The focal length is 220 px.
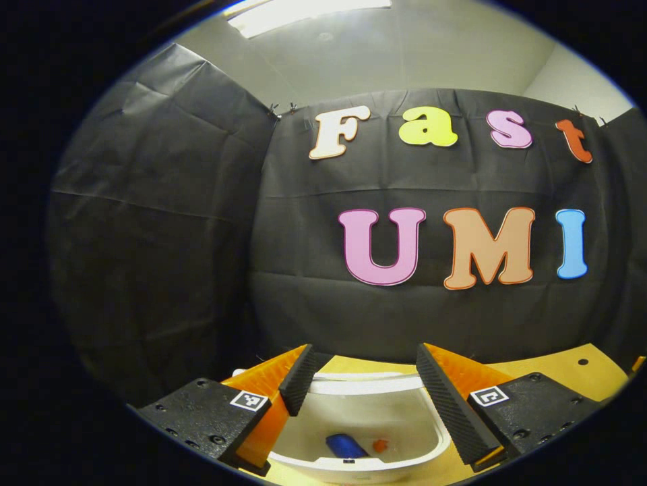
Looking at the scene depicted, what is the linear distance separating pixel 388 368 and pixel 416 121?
1.07 m

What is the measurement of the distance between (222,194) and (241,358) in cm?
72.6

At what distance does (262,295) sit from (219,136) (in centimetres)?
75.9

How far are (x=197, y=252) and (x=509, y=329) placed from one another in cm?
112.9

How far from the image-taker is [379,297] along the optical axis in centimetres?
73.9

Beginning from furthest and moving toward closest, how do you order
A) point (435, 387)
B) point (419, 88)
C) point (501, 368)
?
point (419, 88), point (501, 368), point (435, 387)

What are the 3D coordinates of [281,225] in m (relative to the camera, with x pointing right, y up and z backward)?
(-0.183, 0.083, -0.906)

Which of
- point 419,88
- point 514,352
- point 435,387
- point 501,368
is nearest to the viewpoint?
point 435,387

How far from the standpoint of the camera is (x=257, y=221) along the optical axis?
918 millimetres

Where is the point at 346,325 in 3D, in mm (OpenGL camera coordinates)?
(79, -367, -784)

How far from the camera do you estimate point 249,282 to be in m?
0.88

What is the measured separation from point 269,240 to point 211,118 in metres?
0.62

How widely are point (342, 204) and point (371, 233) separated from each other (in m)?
0.17

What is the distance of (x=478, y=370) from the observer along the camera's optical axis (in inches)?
2.90

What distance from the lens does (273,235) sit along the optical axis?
90.6cm

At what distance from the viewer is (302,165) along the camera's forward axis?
0.91 meters

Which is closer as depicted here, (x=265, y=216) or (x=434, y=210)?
(x=434, y=210)

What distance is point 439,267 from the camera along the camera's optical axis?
2.120 feet

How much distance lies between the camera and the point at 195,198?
1.885 feet

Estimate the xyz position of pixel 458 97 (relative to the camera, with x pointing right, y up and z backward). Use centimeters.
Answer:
(52.5, 71.6, -56.3)

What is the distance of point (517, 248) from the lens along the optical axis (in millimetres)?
492

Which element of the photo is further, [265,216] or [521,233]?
[265,216]

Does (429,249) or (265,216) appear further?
(265,216)
